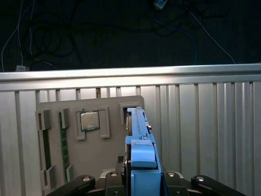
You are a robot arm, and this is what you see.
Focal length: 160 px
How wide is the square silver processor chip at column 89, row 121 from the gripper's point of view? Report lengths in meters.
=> Maybe 0.032 meters.
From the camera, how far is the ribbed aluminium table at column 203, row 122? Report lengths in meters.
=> That's 0.336 meters.
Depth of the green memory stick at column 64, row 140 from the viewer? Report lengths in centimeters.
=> About 30.1 centimeters from the camera.
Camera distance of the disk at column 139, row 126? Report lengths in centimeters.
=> Around 17.0 centimeters.
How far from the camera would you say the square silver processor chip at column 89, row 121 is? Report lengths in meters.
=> 0.310 meters.
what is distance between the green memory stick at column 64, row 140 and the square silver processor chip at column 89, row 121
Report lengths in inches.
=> It comes to 2.3 inches.
